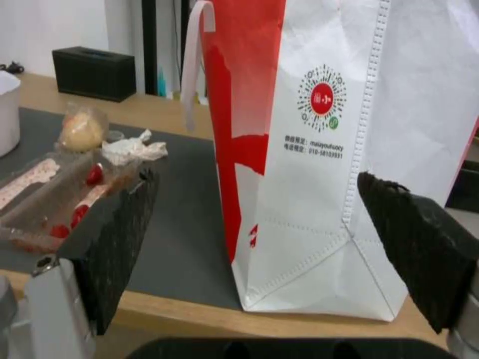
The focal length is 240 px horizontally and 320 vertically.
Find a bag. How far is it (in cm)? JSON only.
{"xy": [330, 90], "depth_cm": 23.1}
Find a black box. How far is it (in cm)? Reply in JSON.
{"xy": [90, 73], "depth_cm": 75.9}
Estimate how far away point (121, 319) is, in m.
0.30
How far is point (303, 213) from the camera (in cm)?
25.8
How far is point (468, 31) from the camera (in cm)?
21.2
